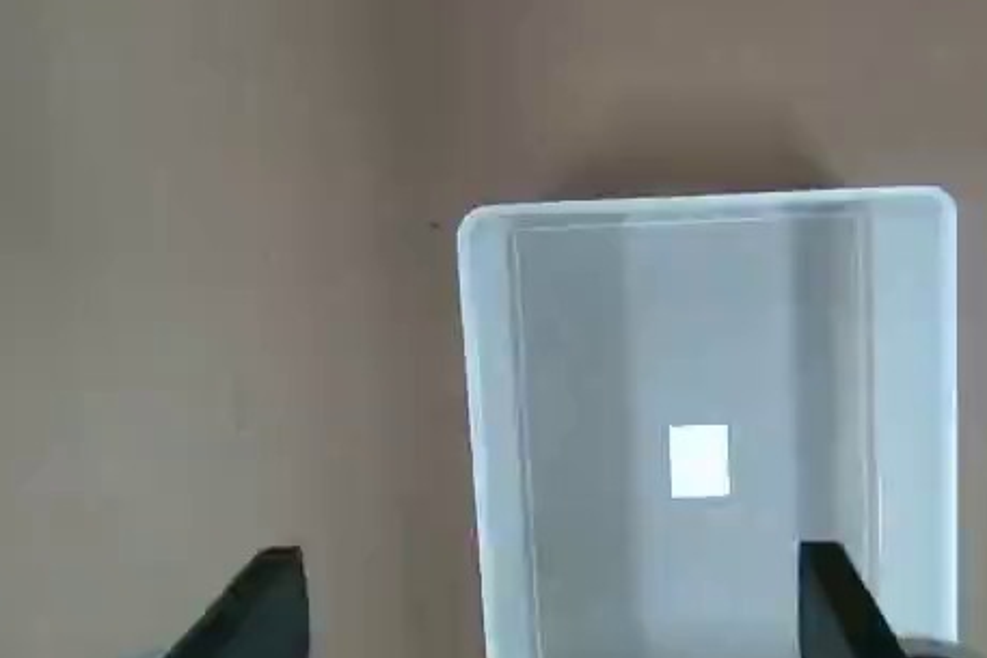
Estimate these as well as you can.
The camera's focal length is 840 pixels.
[request] what sideways move puts the gripper in line with the small white label located at column 696, row 445?
[reply] 6.3 cm to the right
[request] What distance is the small white label located at column 696, row 445 from the camera at?
[reply] 51.0 cm
